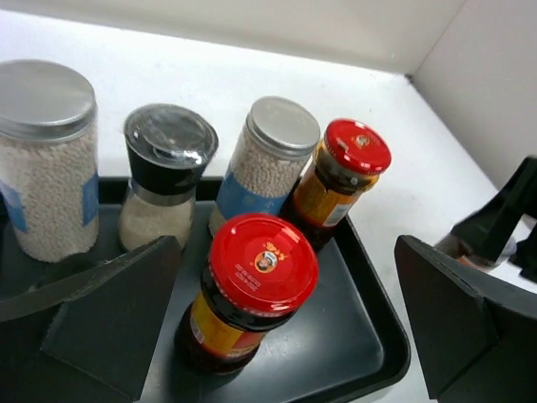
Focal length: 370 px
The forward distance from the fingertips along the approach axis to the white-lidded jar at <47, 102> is nine centimetres.
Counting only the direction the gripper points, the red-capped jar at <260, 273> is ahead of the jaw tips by two centimetres.
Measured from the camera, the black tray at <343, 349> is thirty-five centimetres away.
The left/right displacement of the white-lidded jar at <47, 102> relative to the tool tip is fourteen centimetres to the left.
